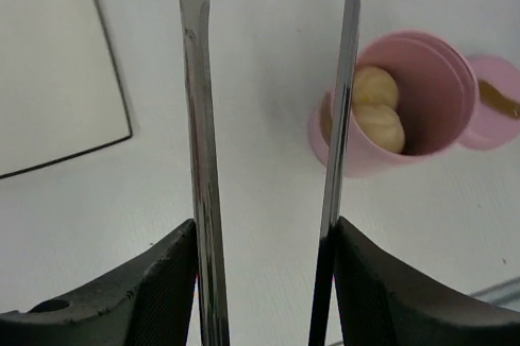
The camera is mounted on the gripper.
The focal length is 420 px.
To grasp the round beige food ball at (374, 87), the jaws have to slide right.
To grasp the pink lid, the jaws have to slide right.
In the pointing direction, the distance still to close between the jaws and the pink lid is 25.2 cm.
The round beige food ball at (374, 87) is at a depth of 38.2 cm.
